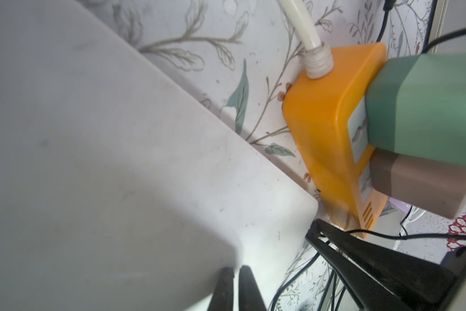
Question: How far from the camera would you say the mint green charger near (x=443, y=102) is?
Answer: 7.2 cm.

Question: How far do I shift left or right to line up with the mint green charger near (x=443, y=102)?
Answer: Right 7.8 cm.

Question: State the up/down offset of the mint green charger near (x=443, y=102) from the gripper's pointing line in the gripper's own frame.
Answer: Up 7.7 cm.

